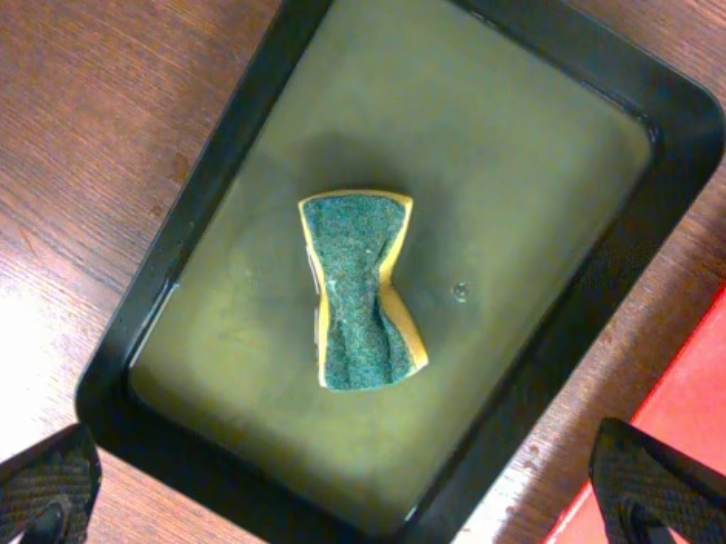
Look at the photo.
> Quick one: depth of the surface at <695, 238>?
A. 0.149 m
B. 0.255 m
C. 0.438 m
B
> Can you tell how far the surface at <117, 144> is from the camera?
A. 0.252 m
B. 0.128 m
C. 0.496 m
A
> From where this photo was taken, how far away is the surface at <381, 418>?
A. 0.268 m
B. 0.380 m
A
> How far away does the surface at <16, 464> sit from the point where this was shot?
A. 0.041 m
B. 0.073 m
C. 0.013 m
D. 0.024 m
B
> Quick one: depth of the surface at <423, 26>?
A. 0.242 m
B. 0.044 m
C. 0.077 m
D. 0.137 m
A
